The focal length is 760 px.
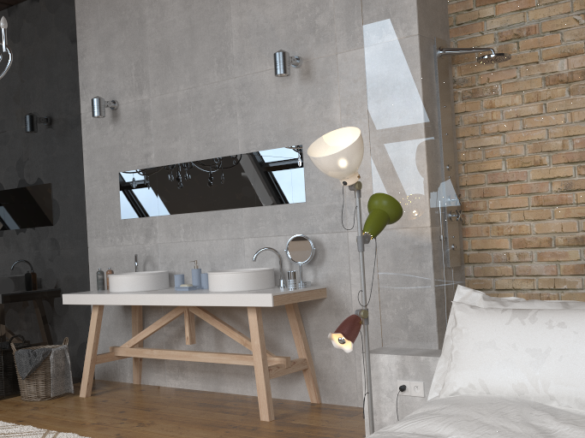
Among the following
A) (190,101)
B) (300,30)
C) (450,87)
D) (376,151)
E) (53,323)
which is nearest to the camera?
(450,87)

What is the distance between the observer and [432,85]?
3.73 m

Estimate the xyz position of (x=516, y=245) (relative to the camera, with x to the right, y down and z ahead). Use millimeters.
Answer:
(1022, 123, 3484)

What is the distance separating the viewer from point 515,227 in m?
3.48

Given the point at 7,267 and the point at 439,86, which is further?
the point at 7,267

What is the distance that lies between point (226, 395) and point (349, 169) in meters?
2.54

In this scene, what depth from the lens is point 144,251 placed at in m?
5.93

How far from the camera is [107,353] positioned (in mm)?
5690

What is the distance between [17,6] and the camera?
19.6ft

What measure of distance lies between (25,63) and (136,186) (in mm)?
1313

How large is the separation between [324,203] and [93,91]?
8.19 feet

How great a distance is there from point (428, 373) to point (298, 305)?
162cm

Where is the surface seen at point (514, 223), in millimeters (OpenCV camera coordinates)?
(1015, 22, 3486)

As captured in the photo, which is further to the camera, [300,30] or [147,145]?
[147,145]

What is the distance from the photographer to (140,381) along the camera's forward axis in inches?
235

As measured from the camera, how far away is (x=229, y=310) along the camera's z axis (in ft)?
17.7

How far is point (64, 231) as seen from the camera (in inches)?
243

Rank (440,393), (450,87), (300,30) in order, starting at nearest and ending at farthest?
(440,393), (450,87), (300,30)

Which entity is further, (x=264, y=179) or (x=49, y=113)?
(x=49, y=113)

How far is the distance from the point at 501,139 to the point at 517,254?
1.75 feet

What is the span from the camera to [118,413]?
496 cm

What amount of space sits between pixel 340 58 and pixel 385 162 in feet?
3.86

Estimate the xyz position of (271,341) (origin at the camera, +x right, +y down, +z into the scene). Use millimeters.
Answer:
(-140, 838, 5173)
